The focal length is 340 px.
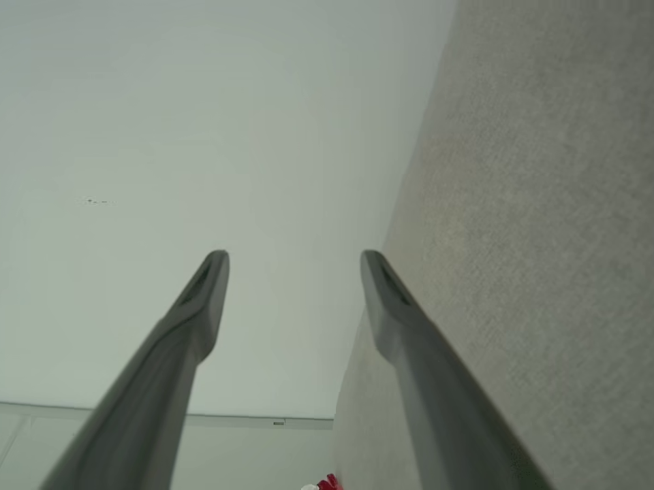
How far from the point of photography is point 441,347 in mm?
75

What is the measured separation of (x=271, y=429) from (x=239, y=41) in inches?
41.56

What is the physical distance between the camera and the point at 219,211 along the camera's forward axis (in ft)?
2.051

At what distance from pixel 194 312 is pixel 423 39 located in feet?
1.786

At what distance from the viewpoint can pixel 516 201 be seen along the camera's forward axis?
0.662 ft

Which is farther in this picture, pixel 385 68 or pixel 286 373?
pixel 286 373

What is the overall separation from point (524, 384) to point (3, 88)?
745 mm

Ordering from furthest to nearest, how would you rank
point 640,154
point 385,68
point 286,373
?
point 286,373
point 385,68
point 640,154

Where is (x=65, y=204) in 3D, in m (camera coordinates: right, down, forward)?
(-0.498, -0.078, 0.576)

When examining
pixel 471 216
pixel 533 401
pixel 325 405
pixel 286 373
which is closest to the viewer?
pixel 533 401

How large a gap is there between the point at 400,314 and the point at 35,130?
27.01 inches

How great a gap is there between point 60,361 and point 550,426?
1.100 metres

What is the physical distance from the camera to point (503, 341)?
20.4 centimetres

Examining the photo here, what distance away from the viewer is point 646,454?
0.423 feet

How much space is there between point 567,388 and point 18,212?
829 millimetres

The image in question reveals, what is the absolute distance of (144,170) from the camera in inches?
22.11

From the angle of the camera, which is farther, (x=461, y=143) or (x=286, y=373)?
(x=286, y=373)

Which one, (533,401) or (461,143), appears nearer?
(533,401)

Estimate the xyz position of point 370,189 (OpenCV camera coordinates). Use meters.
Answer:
(0.078, -0.102, 0.620)

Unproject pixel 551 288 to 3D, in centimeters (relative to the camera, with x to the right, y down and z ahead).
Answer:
(11.0, 2.1, 17.4)

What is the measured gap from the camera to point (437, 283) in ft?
0.934

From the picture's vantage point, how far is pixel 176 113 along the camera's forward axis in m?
0.516

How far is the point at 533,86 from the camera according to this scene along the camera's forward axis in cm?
19.6
